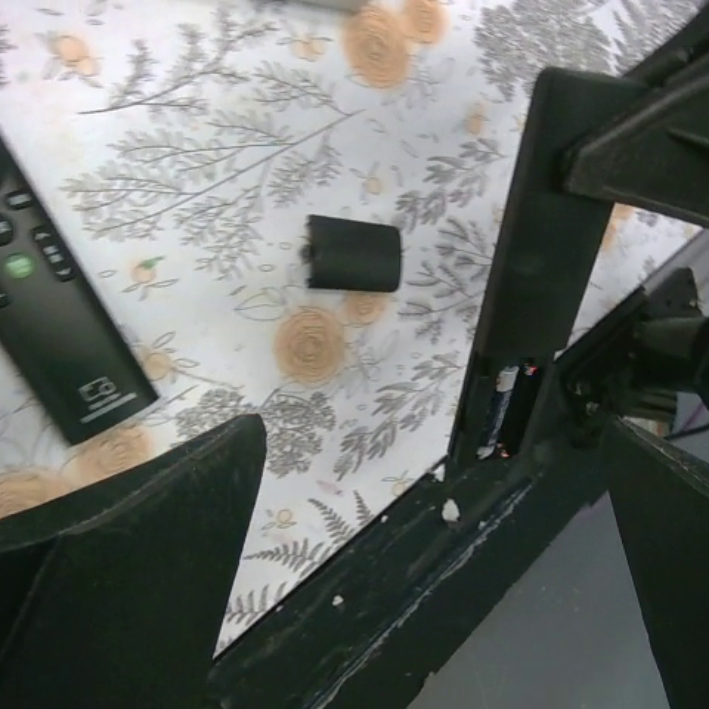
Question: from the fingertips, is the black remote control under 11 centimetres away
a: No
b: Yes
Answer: a

